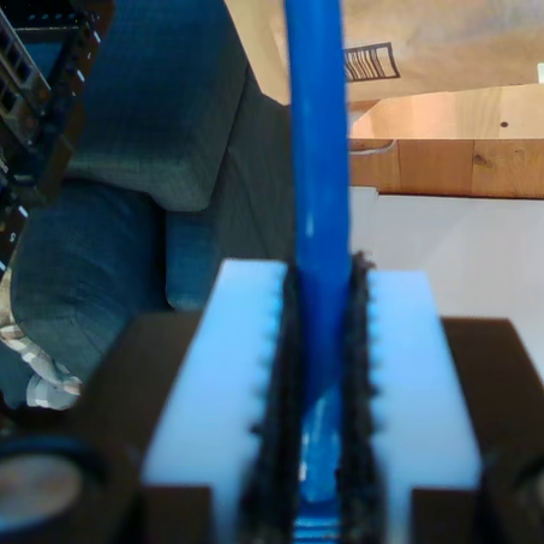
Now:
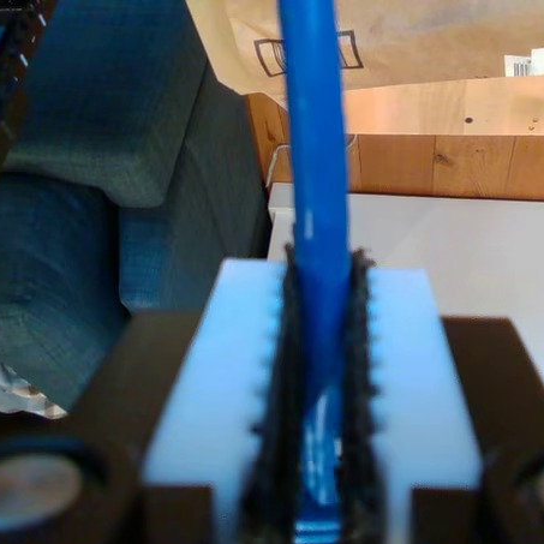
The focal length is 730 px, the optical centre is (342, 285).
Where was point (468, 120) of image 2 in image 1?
[504, 125]
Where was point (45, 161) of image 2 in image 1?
[96, 168]
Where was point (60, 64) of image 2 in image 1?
[110, 74]
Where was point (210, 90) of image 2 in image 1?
[253, 100]
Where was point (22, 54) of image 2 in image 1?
[79, 70]
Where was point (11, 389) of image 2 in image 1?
[62, 387]
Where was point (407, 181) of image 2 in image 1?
[446, 183]
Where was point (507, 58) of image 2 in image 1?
[540, 65]
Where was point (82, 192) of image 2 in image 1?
[130, 197]
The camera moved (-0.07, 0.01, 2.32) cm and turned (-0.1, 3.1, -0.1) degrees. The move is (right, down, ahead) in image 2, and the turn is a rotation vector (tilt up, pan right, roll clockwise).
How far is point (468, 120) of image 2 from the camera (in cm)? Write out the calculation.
In image 1: (504, 125)
Lens distortion: small
Corrected for the turn = (504, 125) rotated by (0.1, -3.1, 0.1) degrees = (463, 126)
Parallax in y = 126 - 120 = 6 px, too small to triangulate
Estimated depth ≈ 68.8 cm
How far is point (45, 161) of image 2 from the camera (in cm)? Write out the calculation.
In image 1: (96, 168)
Lens distortion: small
Corrected for the turn = (96, 168) rotated by (0.1, -3.1, 0.1) degrees = (51, 164)
Parallax in x = 51 - 45 = 6 px, too small to triangulate
Estimated depth ≈ 103.8 cm
